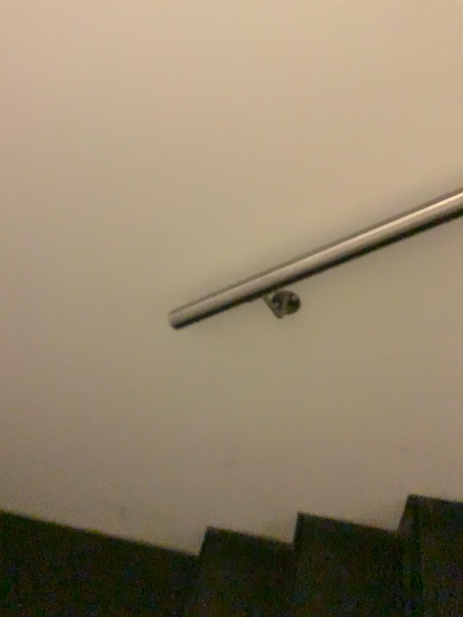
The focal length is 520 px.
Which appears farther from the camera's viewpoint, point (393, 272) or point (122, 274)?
point (122, 274)

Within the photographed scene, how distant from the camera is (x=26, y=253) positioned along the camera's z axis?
1.15 m

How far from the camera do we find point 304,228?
3.19ft

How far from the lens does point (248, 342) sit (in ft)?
3.77

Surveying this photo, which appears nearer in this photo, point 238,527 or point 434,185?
point 434,185

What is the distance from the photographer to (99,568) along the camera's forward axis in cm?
168

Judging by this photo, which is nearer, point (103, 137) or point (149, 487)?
point (103, 137)

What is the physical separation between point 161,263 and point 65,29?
450 millimetres

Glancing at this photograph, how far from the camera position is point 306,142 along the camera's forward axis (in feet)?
2.86

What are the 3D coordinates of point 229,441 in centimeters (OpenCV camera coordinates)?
(0, 36, 135)

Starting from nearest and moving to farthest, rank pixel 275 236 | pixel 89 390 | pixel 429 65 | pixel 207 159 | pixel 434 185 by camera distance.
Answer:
pixel 429 65
pixel 434 185
pixel 207 159
pixel 275 236
pixel 89 390

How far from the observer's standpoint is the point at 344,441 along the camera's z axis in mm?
1255

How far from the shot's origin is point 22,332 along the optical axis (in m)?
1.28

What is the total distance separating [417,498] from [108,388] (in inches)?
32.6

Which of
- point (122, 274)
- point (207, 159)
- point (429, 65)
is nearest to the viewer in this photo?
point (429, 65)

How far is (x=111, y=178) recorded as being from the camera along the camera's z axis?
99 centimetres

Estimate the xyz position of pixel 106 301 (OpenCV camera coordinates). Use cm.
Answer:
(-28, 0, 117)

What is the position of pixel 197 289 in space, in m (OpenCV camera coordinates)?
(-0.07, -0.03, 1.10)

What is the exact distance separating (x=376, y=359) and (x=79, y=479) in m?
1.01

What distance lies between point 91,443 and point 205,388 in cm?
45

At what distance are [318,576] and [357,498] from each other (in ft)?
0.70

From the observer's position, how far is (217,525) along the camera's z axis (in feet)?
5.20

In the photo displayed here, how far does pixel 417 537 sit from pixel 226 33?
119 cm
